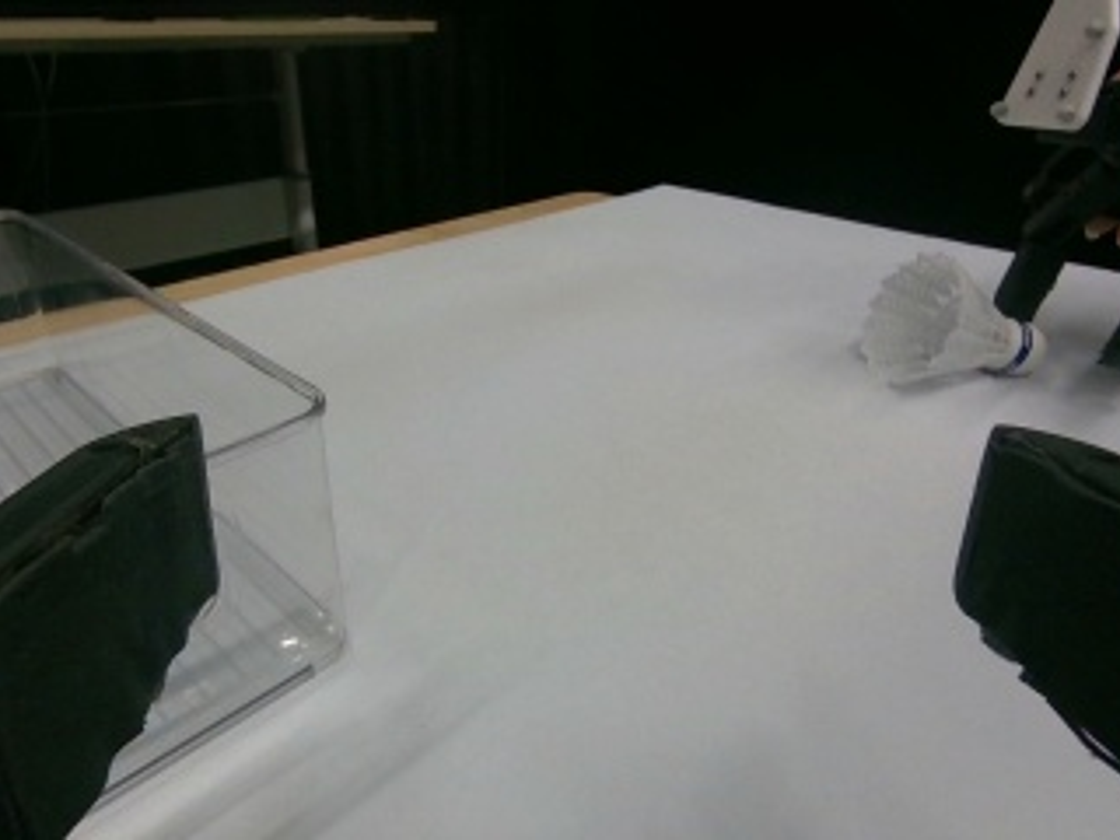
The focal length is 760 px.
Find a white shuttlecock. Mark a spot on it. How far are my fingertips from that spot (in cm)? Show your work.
Where the fingertips would meet: pixel (579, 471), depth ≈ 11.4 cm
White shuttlecock: pixel (939, 334), depth ≈ 35.9 cm
Forward = object depth − fingertip depth = 35.9 − 11.4 = 24.5 cm
Right of the fingertips ≈ 19.2 cm
Down from the fingertips ≈ -4.9 cm
Total distance = √(forward² + right² + down²) = √(24.5² + 19.2² + (-4.9)²) = 31.5 cm
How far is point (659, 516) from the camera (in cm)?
27.4
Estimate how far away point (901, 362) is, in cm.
37.0
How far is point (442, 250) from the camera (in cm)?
54.6
